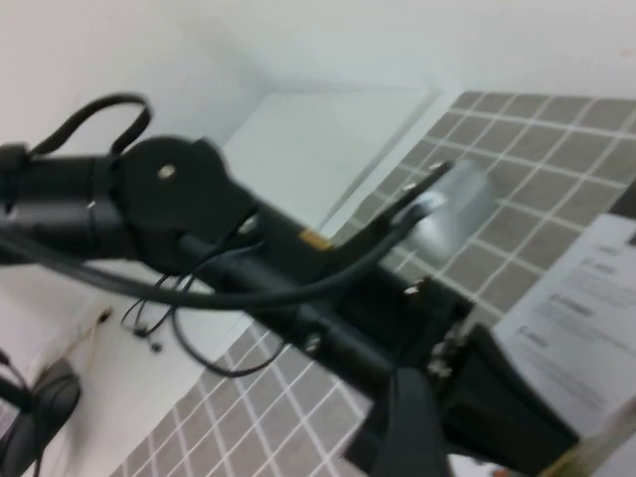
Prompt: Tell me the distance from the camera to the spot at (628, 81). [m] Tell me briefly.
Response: About 0.434 meters from the camera.

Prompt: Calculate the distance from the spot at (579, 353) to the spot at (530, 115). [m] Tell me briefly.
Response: About 0.245 meters, straight-line.

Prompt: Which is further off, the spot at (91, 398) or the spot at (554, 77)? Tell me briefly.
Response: That's the spot at (91, 398).

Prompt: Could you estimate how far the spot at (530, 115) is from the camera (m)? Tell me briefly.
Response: 0.511 meters from the camera.

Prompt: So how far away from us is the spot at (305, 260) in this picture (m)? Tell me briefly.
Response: Approximately 0.277 meters.

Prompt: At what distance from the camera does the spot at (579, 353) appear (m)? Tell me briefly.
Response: About 0.339 meters from the camera.

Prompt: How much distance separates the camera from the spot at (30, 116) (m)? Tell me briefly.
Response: I'd estimate 1.004 meters.

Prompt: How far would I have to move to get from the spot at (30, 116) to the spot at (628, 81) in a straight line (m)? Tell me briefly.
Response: approx 0.905 meters

